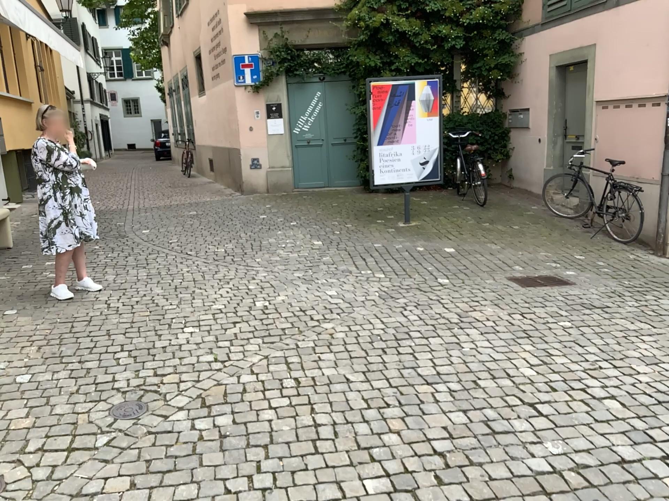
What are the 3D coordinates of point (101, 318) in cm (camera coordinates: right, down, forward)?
(-172, 51, 423)

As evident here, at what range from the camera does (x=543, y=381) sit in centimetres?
321

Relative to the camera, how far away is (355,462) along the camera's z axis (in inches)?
96.0

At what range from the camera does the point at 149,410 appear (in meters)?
2.90

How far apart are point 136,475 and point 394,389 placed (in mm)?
1421

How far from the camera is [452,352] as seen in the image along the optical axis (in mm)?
3617

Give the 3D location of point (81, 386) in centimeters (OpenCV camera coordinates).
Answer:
(-140, 76, 315)

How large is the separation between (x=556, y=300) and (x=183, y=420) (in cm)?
330

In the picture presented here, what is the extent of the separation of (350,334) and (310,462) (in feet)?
5.14

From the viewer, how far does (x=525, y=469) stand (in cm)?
239

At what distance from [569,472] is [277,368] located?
1704mm

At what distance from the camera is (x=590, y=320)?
13.9 feet

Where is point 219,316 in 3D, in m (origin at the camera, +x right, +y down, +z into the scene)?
(-0.85, 0.50, 4.33)

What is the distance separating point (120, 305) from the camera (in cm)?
454

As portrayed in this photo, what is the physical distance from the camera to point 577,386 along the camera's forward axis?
3.16 metres

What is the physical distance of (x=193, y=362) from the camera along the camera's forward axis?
348 cm

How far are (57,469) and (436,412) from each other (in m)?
1.78
